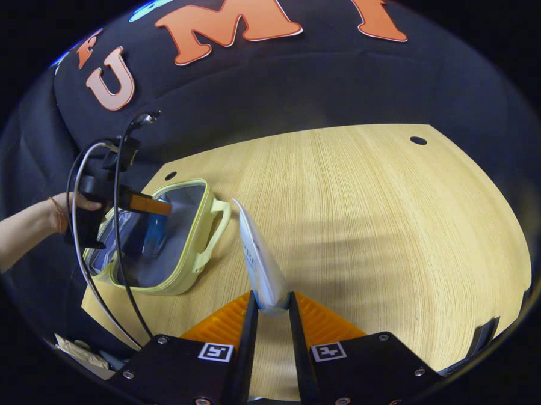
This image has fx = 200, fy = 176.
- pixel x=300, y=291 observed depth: 0.253 m.
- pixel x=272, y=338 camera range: 0.203 m.
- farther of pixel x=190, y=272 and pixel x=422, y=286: Pixel x=190, y=272.
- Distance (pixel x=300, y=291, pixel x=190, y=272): 0.182 m.
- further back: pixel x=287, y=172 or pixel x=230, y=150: Pixel x=230, y=150.
